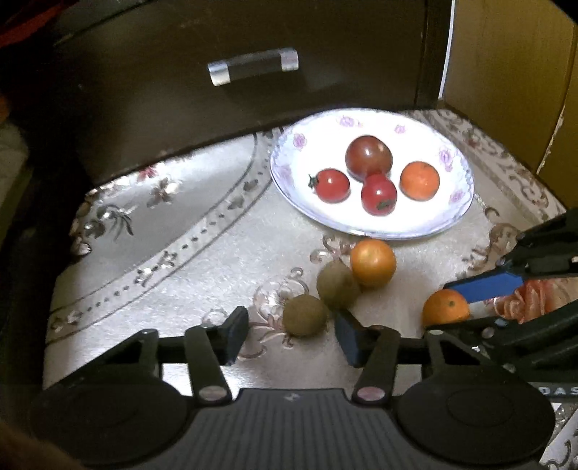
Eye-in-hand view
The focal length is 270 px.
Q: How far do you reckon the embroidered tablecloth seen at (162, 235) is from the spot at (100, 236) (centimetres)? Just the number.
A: 8.2
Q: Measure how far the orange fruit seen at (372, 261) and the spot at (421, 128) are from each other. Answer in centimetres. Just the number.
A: 18.4
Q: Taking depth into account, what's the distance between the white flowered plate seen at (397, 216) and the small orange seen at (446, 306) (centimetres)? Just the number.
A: 9.1
